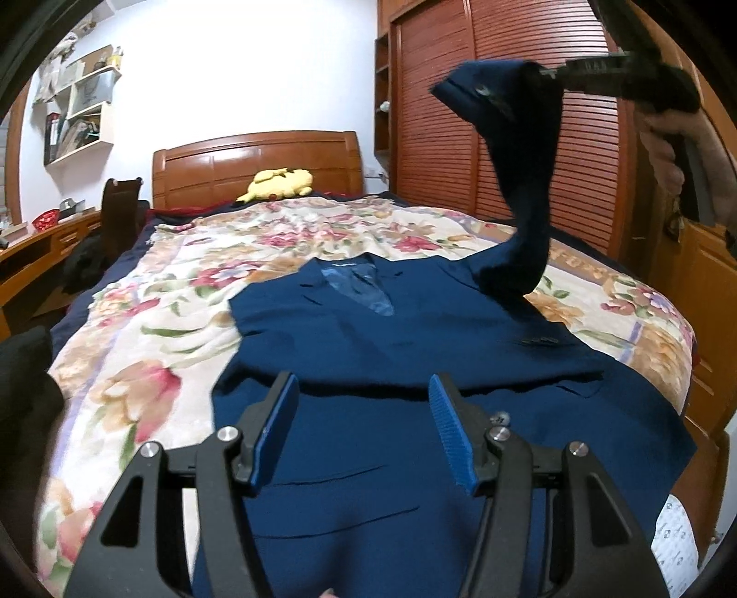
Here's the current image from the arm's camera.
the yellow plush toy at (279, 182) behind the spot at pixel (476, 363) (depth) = 1240 millimeters
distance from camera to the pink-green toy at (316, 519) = pink-green toy not found
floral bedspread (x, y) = (152, 331)
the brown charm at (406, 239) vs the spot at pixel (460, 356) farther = not visible
